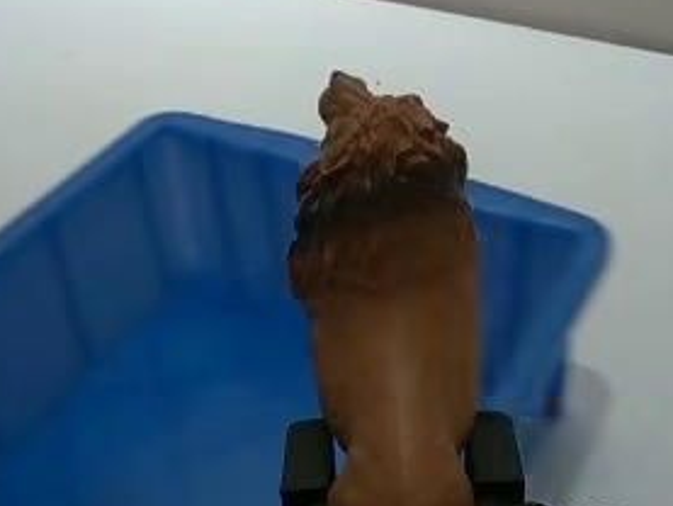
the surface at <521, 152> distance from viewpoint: 44.8 centimetres
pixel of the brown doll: <382, 278>
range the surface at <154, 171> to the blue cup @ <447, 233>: can't see any blue cup
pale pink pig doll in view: no
